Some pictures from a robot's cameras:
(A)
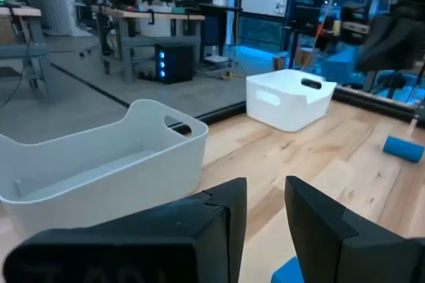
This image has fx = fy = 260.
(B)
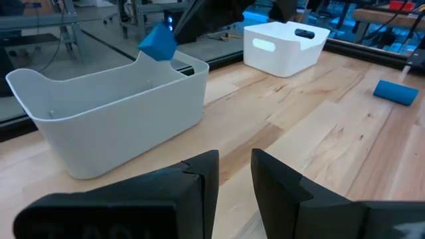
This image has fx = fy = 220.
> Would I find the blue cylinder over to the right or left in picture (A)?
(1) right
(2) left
(1) right
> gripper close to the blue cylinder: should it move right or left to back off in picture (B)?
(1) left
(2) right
(1) left
